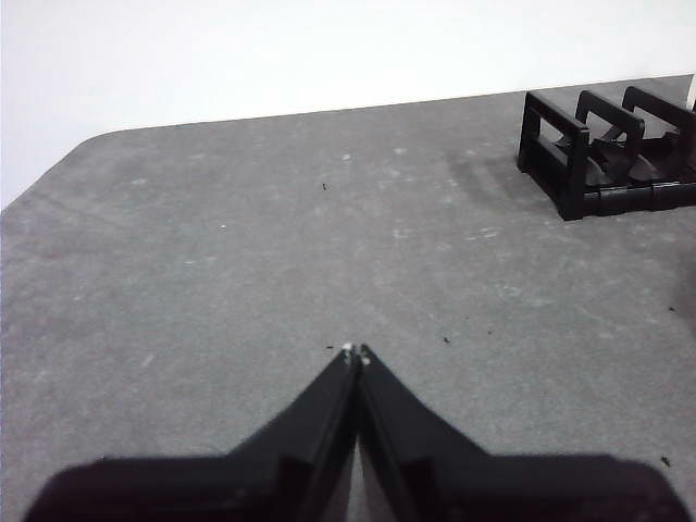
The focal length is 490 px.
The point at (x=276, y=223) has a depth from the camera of 44.9 centimetres.
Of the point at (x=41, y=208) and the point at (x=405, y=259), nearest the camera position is the point at (x=405, y=259).
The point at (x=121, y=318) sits 34.9 centimetres from the camera.
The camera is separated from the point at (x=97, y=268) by 40.7 centimetres.
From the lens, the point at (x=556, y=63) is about 72.8 centimetres away.
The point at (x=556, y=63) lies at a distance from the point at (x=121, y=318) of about 68.0 centimetres.
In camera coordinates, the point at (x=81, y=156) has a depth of 64.8 centimetres.
